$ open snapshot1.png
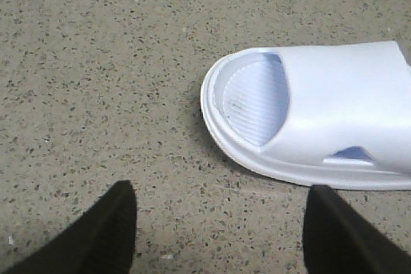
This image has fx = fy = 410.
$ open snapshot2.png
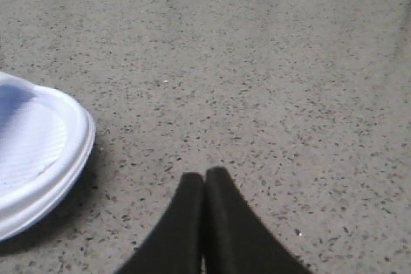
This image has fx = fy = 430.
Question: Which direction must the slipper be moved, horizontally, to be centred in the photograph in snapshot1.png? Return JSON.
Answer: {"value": "left"}

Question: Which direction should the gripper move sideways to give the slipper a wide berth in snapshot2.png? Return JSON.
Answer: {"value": "right"}

